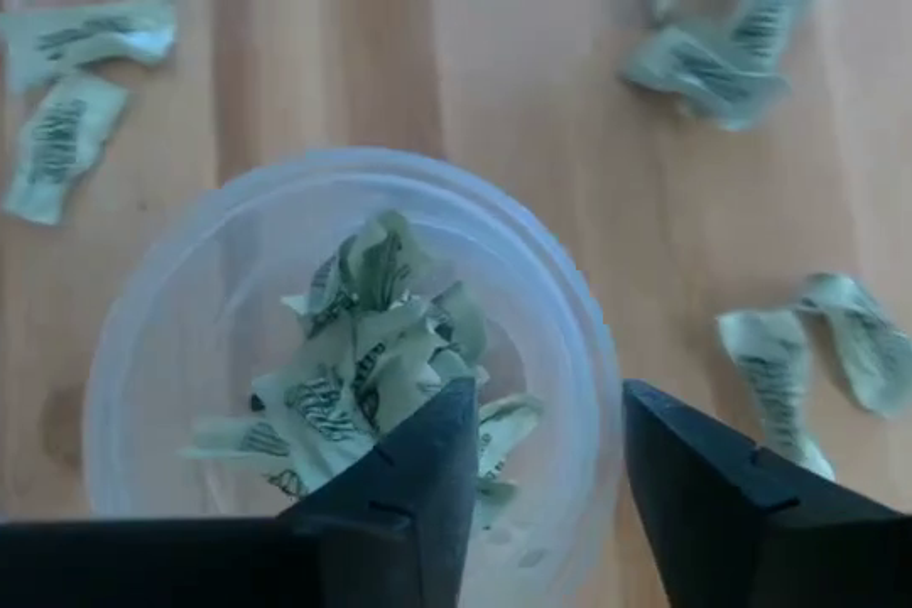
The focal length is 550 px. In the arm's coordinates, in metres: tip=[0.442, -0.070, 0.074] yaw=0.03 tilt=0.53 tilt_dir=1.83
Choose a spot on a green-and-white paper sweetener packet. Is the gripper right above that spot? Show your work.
Green-and-white paper sweetener packet: at (58, 39)
Spot straight below the gripper: (568, 395)
Error right in the image ≈ -0.193 m
Error up in the image ≈ 0.135 m
Image right, in the arm's axes = (cos(yaw), sin(yaw)) = (cos(0.03), sin(0.03)) = (1.000, 0.030)
Image up, in the arm's axes = (-sin(yaw), cos(yaw)) = (-0.030, 1.000)
Move = error right · image right + error up · image up = -0.193 · (1.000, 0.030) + 0.135 · (-0.030, 1.000) = (-0.197, 0.129) m
Target = tip + move = (0.442, -0.070) + (-0.197, 0.129) = (0.245, 0.059) m
Distance to move = √((-0.197)² + 0.129²) = 0.235 m
Lined up (within 0.02 m)? 0.235 ≥ 0.02, so no
